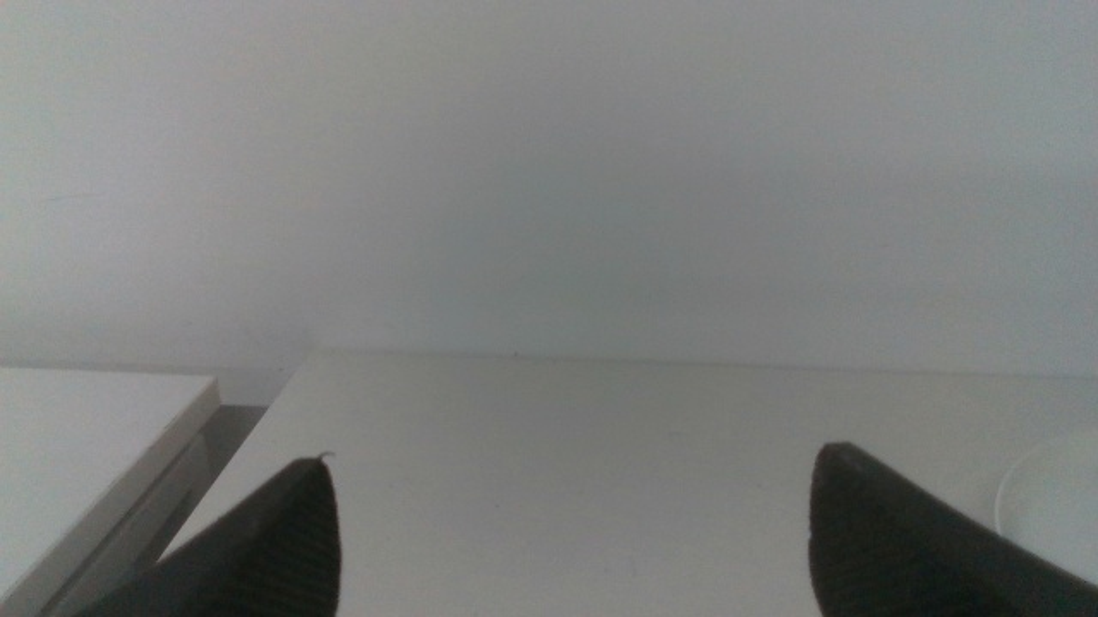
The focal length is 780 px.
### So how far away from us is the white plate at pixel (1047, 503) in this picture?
About 48.2cm

